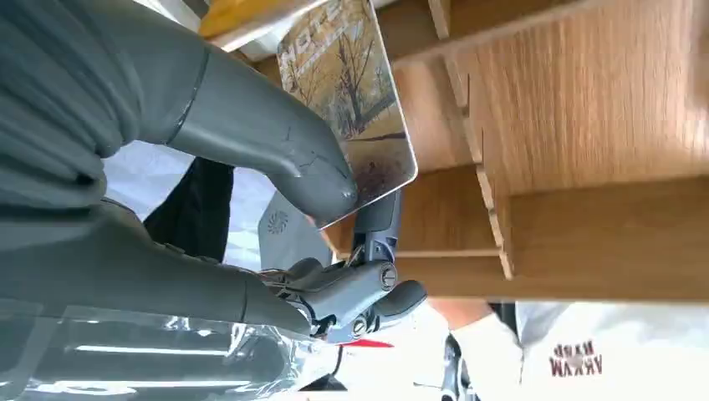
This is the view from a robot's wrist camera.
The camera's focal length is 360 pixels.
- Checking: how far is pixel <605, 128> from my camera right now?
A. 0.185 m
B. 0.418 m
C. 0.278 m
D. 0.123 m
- A
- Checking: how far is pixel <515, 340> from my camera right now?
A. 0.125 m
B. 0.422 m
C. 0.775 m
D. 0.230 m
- C
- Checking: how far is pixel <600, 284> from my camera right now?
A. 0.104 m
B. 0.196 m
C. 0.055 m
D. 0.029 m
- B
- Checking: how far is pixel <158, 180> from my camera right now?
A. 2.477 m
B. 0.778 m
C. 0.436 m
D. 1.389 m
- A
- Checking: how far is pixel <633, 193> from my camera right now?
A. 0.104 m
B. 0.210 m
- B
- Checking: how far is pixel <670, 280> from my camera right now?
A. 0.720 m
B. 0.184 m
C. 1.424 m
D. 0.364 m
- B
